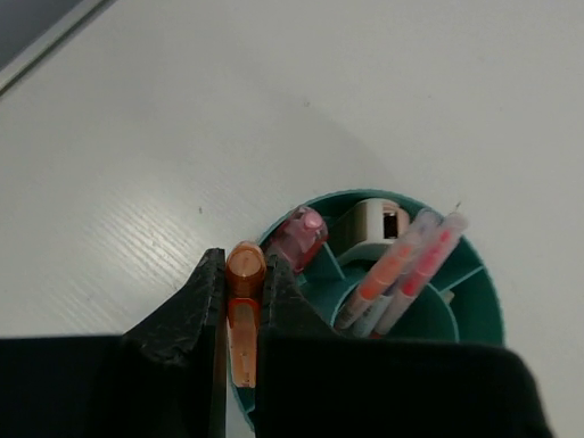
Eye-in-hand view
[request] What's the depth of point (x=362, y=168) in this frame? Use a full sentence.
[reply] From the lens, point (x=362, y=168) is about 0.344 meters away.
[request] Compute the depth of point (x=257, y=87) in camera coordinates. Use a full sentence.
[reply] Point (x=257, y=87) is at a depth of 0.336 meters.
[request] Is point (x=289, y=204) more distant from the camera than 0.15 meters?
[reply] Yes
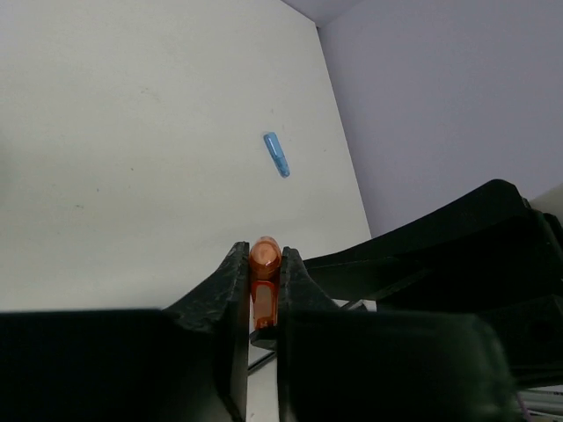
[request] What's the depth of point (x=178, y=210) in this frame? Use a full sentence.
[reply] From the lens, point (x=178, y=210) is about 0.441 meters away.
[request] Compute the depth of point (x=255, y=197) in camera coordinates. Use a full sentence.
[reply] Point (x=255, y=197) is at a depth of 0.563 meters.
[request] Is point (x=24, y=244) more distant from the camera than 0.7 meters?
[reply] No
